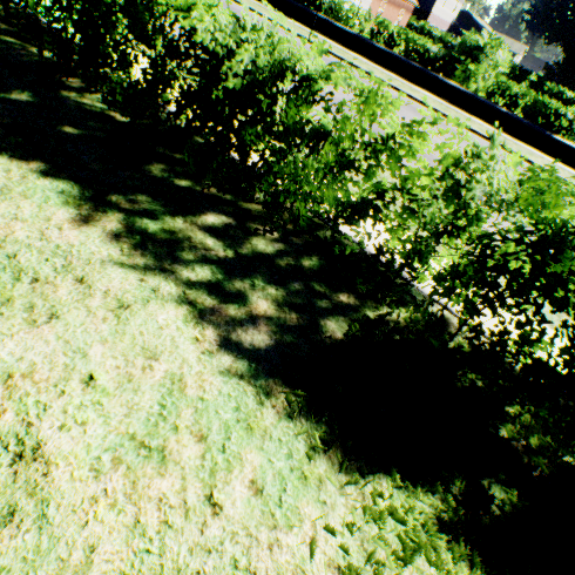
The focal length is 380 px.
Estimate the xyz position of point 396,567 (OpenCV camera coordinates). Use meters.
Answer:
(0.64, 1.63, 2.24)

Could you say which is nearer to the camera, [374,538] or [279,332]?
[374,538]

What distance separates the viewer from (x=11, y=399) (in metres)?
2.25

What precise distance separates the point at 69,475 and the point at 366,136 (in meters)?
8.37

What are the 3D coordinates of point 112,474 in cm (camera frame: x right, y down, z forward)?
(-95, 102, 214)

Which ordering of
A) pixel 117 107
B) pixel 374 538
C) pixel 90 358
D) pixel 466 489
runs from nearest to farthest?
pixel 374 538 < pixel 90 358 < pixel 466 489 < pixel 117 107

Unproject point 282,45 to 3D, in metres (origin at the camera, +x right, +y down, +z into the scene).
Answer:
(-0.04, -2.28, 3.43)

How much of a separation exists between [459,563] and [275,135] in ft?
11.7

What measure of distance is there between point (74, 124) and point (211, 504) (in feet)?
15.0

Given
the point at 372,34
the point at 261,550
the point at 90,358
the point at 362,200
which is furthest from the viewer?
the point at 372,34

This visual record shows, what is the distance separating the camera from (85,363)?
99.9 inches

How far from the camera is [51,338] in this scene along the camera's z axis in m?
2.58

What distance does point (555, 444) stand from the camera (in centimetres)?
332

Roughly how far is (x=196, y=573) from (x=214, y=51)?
3973 mm

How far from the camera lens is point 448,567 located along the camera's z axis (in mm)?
2322

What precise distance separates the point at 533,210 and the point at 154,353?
114 inches

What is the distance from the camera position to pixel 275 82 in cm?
356

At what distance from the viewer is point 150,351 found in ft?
9.03

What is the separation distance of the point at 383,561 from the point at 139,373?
189 cm

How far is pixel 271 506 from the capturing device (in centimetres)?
228

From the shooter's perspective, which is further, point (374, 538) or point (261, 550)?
point (374, 538)

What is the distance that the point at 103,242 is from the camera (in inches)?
132

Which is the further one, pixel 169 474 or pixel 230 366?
pixel 230 366
